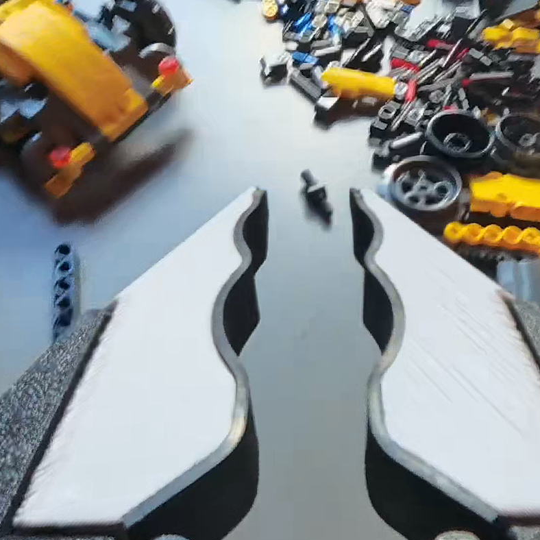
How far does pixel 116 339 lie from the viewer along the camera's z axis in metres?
0.090

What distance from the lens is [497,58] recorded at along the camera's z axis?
29.1 cm

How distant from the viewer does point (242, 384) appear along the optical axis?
8.2 centimetres

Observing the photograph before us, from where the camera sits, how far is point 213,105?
11.09 inches

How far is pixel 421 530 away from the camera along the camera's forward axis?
72 mm

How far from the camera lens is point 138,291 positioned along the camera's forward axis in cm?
10.1

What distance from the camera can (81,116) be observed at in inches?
9.31

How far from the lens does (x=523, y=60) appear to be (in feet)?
0.943

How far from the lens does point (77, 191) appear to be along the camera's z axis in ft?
0.820
